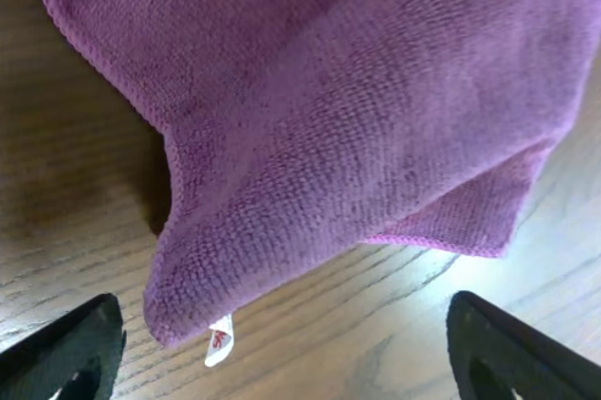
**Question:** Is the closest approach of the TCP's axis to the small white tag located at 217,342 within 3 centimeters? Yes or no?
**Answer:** No

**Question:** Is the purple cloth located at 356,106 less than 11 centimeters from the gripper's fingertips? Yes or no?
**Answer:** Yes

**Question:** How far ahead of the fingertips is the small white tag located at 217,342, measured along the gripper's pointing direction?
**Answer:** ~41 millimeters

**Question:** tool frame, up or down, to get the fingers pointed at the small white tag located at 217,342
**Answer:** Down

